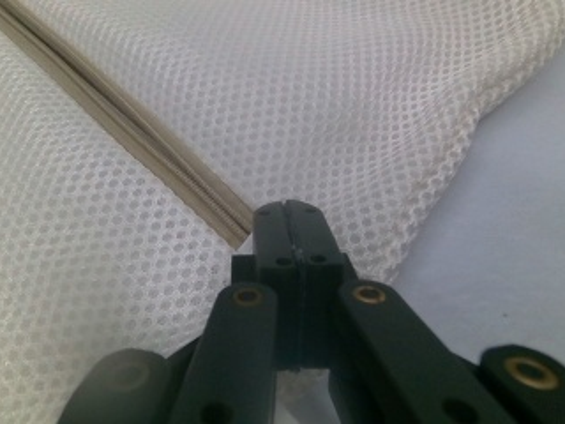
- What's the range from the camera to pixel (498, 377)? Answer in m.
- 0.056 m
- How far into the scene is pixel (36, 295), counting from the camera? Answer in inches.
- 3.4 in
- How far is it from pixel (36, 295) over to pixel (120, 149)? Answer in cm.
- 4.8 cm
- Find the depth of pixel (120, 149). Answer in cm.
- 11.2 cm
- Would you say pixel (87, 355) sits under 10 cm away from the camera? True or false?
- true
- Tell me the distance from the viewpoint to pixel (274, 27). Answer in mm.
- 162 mm
